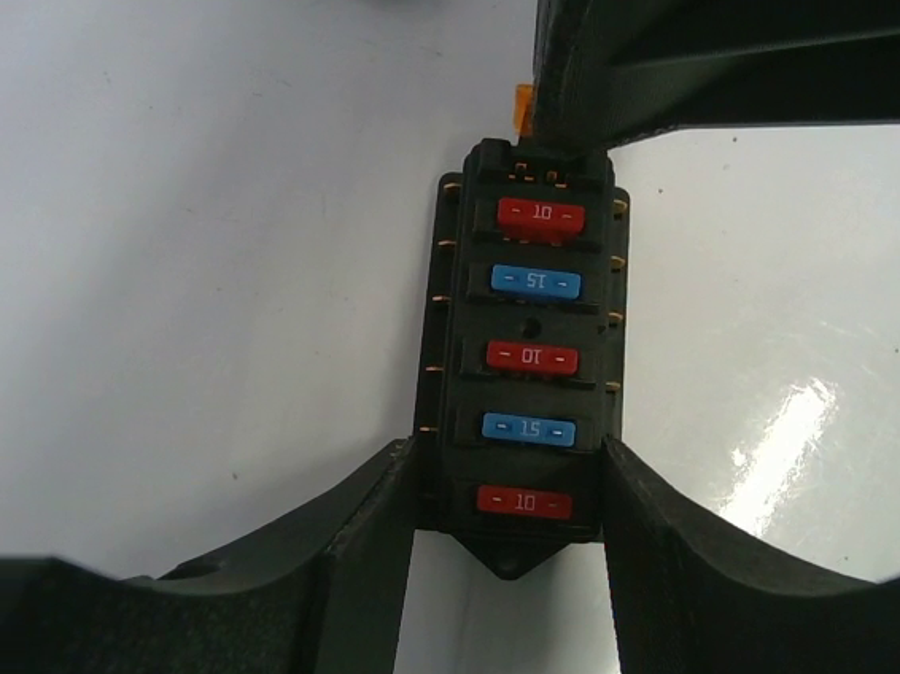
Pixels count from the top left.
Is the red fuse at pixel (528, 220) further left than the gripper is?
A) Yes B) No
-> B
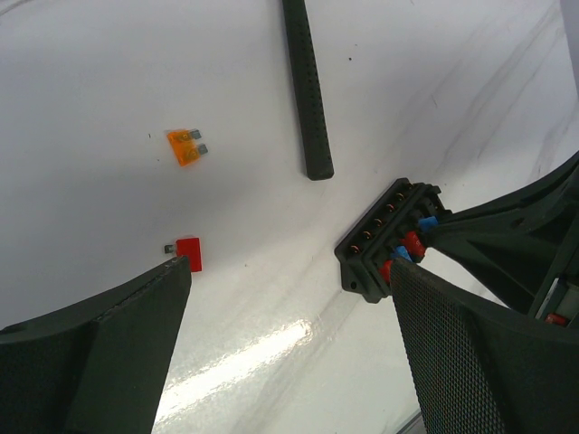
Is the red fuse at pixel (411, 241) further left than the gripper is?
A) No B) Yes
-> A
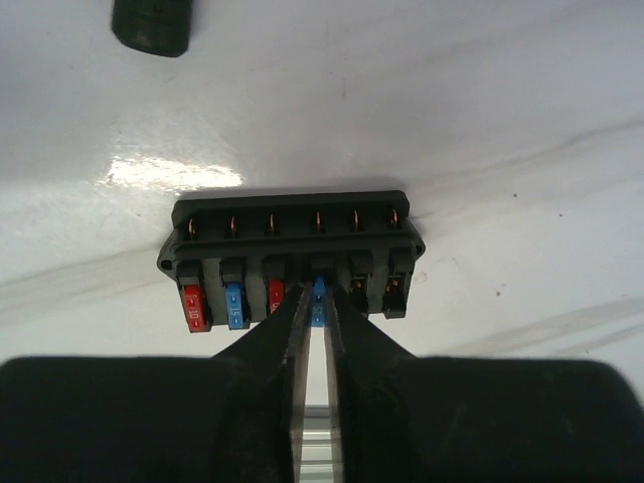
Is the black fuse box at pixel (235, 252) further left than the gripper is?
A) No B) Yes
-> B
